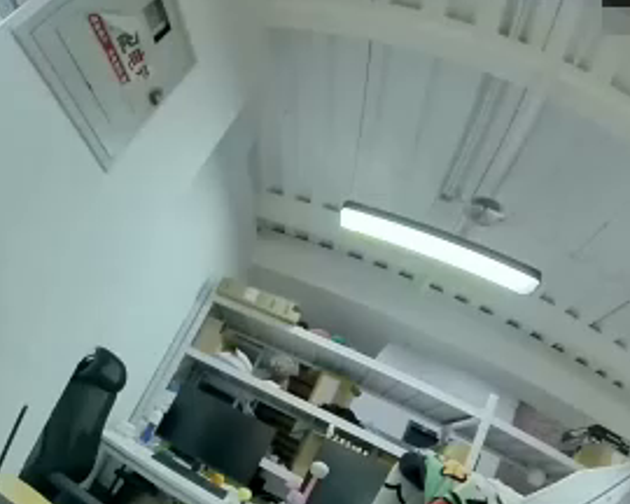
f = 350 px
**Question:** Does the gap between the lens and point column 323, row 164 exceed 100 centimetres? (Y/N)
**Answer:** Y

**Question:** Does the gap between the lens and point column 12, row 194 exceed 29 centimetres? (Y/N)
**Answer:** Y

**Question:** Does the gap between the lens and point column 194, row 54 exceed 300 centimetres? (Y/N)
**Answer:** N

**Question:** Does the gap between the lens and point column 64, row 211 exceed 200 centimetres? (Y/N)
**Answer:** N

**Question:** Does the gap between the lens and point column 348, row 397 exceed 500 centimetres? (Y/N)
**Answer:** N

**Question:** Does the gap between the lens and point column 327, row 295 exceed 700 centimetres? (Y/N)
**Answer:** N

